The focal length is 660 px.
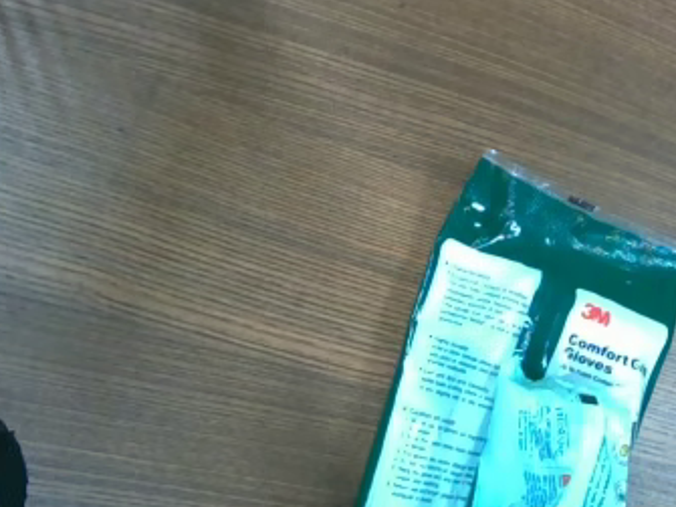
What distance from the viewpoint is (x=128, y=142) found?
285 millimetres

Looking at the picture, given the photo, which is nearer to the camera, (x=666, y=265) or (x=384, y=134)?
(x=384, y=134)

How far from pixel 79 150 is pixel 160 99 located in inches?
1.54

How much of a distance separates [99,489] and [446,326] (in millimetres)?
161

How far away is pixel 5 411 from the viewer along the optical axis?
0.28m

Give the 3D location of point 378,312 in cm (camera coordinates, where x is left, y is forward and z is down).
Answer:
(-1.9, 30.4, 2.7)

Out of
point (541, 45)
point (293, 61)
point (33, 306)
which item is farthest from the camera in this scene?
point (541, 45)

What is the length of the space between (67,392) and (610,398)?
9.58 inches

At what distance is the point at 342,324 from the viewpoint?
300 mm

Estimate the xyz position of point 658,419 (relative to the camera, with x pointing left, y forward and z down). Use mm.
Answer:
(-168, 331, 86)

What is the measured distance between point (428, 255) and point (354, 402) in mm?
76

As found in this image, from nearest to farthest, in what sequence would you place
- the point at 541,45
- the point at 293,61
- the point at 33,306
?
the point at 33,306 → the point at 293,61 → the point at 541,45

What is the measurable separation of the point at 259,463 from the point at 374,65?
0.614 ft

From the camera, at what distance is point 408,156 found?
0.31 metres

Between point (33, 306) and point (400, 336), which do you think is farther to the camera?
point (400, 336)

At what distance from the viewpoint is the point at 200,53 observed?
291 millimetres

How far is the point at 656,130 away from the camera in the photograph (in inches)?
13.15

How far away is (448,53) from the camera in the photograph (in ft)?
1.02

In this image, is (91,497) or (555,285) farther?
(555,285)

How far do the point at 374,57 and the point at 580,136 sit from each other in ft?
0.37

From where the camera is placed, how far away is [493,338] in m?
0.30

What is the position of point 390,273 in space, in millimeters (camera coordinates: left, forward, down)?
(-25, 305, 9)

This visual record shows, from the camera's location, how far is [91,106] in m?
0.28
